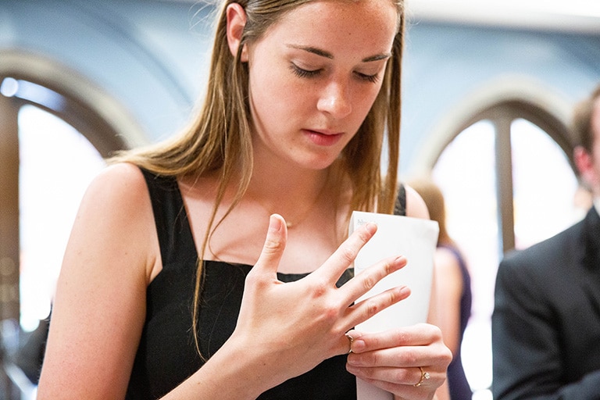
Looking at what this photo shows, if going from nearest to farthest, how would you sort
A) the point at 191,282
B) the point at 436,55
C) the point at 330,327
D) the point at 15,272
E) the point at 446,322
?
the point at 330,327 < the point at 191,282 < the point at 446,322 < the point at 15,272 < the point at 436,55

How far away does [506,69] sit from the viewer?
6000mm

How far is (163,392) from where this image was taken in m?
1.19

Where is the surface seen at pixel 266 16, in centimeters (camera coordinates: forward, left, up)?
(122, 6, 32)

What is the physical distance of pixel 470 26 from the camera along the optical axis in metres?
5.87

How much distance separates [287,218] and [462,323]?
1782 millimetres

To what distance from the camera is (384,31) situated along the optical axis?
1214mm

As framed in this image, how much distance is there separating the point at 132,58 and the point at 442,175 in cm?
272

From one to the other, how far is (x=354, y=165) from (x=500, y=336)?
66 cm

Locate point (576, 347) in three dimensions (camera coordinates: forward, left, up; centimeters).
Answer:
(173, -68, -36)

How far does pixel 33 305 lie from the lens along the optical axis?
191 inches

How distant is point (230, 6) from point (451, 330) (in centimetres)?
200

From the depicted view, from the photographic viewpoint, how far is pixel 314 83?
1.21m

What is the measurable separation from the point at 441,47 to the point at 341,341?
5002 millimetres

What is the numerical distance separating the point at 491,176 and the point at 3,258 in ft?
13.2

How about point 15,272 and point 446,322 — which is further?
point 15,272

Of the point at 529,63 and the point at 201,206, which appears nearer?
the point at 201,206

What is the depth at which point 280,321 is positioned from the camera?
1027 mm

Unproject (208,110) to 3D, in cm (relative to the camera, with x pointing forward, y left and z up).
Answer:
(135, 18, 17)

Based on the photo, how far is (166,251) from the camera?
1243 millimetres

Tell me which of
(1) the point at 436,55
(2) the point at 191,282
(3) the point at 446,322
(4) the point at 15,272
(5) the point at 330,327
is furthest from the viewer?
(1) the point at 436,55

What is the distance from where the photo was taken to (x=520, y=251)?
6.10 ft

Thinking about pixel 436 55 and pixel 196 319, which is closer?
pixel 196 319
